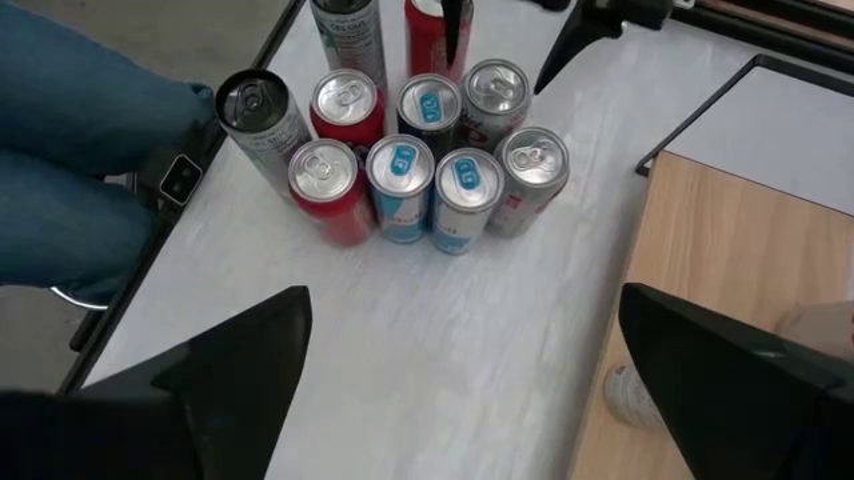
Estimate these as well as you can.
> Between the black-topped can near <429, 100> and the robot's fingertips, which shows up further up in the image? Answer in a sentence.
In the image, the black-topped can near <429, 100> appears further up.
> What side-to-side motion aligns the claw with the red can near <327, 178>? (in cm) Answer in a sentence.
The side offset from the fingertips to the red can near <327, 178> works out to 8.5 cm to the left.
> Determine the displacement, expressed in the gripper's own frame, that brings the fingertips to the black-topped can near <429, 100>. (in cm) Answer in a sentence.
In gripper coordinates, the offset from the fingertips to the black-topped can near <429, 100> is 0.6 cm to the left, 3.8 cm up and 26.6 cm forward.
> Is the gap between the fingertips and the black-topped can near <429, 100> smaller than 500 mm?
yes
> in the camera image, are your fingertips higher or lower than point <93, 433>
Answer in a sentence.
In the camera image, the fingertips appear higher than point <93, 433>.
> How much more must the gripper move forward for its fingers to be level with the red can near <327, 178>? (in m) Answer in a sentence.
Looking down the gripper's axis, the fingertips are behind the red can near <327, 178> by 0.235 m.
